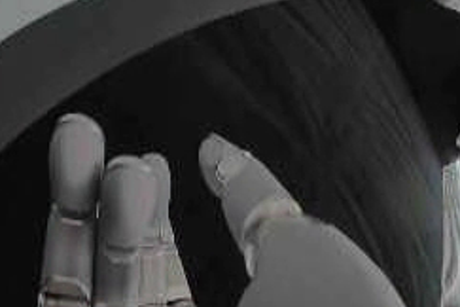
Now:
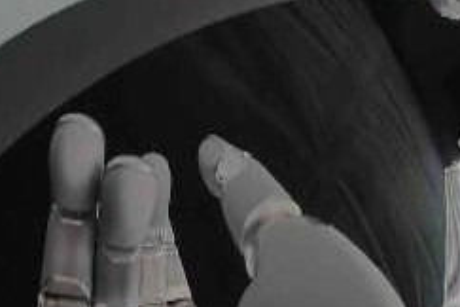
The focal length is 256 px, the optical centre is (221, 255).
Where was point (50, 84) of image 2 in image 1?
[46, 84]
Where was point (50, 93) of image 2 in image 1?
[46, 93]
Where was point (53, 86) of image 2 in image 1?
[50, 85]
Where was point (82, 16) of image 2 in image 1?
[78, 15]
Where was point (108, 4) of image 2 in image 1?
[104, 4]
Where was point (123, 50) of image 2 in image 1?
[120, 49]
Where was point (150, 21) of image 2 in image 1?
[146, 21]
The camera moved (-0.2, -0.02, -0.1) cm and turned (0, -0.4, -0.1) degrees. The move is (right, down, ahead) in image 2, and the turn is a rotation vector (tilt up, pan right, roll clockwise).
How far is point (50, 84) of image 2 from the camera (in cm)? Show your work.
Same point in image 1: (46, 84)
Lens distortion: too large to triangulate
Estimated depth ~ 19.7 cm
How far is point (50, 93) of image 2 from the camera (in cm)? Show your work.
Same point in image 1: (46, 93)
Lens distortion: too large to triangulate
Estimated depth ~ 20.7 cm
